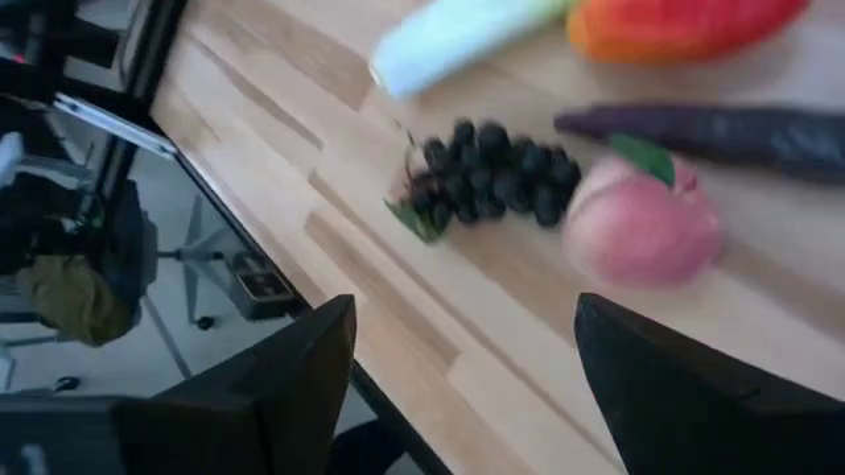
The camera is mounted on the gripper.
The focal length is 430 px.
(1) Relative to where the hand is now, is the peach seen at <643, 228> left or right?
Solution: Right.
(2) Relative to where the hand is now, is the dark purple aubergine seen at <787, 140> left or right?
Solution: Right.
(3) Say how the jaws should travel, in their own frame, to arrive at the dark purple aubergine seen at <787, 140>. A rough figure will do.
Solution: 6 inches right; 1 inch up; 4 inches forward.
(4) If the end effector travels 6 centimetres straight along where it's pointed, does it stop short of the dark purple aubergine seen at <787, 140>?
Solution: Yes.
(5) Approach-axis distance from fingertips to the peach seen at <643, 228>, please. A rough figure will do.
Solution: 4 inches.
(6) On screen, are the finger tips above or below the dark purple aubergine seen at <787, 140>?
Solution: The finger tips appear below the dark purple aubergine seen at <787, 140> in the photo.
